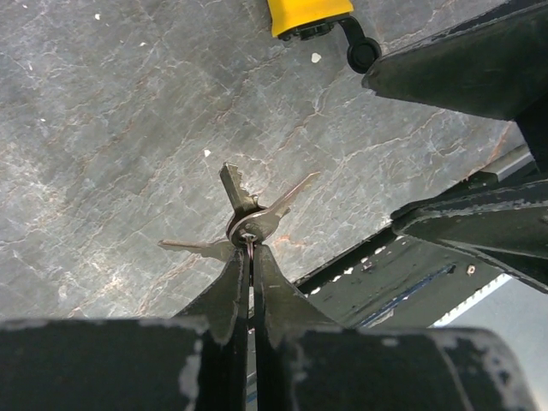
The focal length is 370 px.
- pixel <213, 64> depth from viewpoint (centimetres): 22.7
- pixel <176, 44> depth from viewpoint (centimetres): 21.5
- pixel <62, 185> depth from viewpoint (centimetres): 21.1
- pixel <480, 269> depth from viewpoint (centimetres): 37.8
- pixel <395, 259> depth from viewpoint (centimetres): 33.2
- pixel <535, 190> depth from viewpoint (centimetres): 9.6
